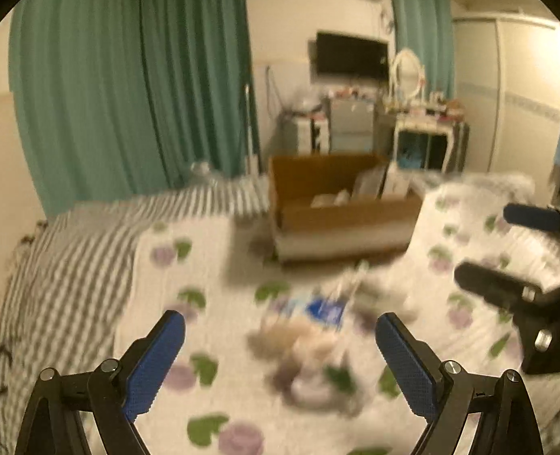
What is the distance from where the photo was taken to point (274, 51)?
69.48 inches

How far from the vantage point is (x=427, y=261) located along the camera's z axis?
0.37 m

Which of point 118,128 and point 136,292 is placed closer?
point 136,292

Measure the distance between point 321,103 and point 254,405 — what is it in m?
1.99

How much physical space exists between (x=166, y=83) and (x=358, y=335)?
2.29 meters

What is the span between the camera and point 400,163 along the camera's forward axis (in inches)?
79.99

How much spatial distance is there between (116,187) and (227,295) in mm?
1290

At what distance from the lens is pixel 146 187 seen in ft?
5.43

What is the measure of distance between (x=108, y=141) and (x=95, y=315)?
1285 mm

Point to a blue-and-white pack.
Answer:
(322,309)

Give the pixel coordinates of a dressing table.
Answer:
(423,123)

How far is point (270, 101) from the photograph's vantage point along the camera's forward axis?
1.99 m

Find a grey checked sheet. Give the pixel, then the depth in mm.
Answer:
(70,256), 281 mm

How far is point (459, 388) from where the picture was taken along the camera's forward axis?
0.05 m

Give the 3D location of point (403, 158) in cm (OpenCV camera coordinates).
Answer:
(112.0, -64.1, 201.7)

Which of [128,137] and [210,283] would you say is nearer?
[210,283]

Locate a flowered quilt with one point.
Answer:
(240, 398)

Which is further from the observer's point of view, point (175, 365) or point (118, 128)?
point (118, 128)

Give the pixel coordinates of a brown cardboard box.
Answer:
[345, 212]

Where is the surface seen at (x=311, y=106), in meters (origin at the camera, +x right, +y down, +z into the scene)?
(0.242, -0.936, 1.760)

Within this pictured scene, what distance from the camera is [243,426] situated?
183 millimetres

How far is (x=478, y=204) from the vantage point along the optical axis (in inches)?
17.16
